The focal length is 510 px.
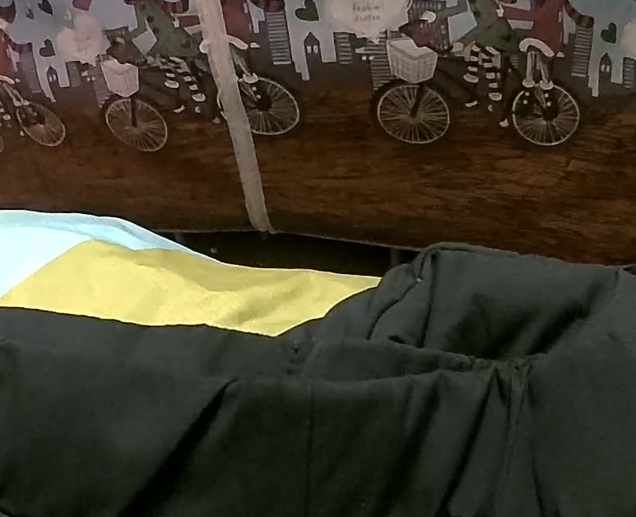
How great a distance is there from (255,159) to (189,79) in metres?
0.14

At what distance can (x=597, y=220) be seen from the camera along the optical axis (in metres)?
0.65

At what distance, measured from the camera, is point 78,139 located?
704mm

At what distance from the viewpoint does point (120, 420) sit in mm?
104

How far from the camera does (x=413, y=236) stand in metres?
0.72

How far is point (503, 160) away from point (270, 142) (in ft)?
0.99

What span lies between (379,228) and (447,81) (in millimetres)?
236

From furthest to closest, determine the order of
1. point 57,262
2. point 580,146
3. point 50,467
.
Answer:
point 580,146 > point 57,262 > point 50,467

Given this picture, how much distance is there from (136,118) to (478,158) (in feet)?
1.49

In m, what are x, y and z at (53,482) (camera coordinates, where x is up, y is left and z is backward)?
(-0.050, 0.060, -0.096)

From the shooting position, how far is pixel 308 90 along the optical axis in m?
0.61

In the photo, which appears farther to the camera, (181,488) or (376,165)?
(376,165)

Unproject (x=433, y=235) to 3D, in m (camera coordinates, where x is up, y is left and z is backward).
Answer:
(0.038, -0.163, -0.709)

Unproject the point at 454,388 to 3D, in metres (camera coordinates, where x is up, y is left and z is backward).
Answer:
(-0.031, -0.036, -0.124)

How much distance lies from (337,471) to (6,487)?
0.08m

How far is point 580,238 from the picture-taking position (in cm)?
66.7

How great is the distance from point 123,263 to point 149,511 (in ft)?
0.50

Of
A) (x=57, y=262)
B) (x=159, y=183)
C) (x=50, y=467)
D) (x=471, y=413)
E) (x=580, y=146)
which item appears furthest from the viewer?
(x=159, y=183)

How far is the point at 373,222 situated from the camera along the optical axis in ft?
2.34

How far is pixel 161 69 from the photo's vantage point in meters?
0.61

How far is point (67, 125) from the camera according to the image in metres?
0.69

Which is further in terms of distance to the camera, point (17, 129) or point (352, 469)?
point (17, 129)

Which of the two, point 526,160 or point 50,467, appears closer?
point 50,467
